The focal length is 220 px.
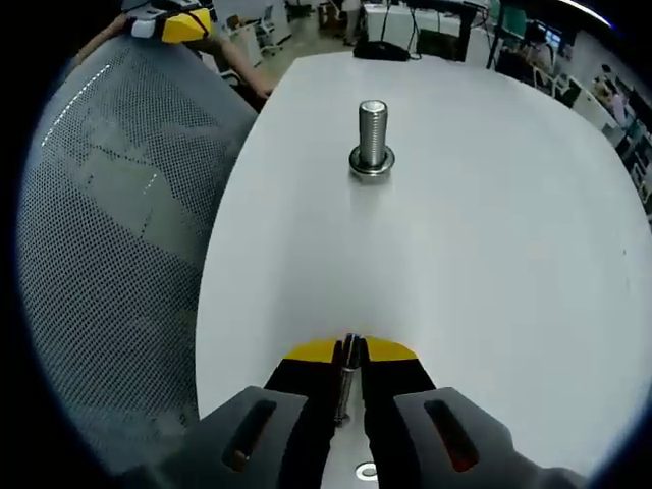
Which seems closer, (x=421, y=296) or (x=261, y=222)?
(x=421, y=296)

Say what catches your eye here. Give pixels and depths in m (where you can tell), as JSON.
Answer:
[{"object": "table", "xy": [489, 234], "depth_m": 0.148}, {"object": "washer", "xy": [358, 472]}, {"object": "stud", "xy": [371, 133], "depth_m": 0.134}]

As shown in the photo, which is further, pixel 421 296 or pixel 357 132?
pixel 357 132

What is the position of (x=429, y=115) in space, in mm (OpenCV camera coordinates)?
(109, -157, 213)

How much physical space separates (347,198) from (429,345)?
127mm

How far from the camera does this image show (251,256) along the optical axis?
0.160m

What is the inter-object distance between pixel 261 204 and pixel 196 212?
0.277 feet

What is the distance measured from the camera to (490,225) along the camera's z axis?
151 millimetres

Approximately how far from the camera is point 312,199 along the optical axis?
6.91 inches

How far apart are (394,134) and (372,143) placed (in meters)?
0.080

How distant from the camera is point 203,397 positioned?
11.5 cm

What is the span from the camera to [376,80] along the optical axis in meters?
0.259

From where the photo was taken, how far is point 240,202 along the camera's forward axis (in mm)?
183

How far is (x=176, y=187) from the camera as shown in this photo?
0.553 feet

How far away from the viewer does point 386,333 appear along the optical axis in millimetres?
129

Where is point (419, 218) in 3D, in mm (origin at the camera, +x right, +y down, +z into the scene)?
(61, -20, 159)

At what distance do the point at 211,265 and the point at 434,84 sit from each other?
393 millimetres
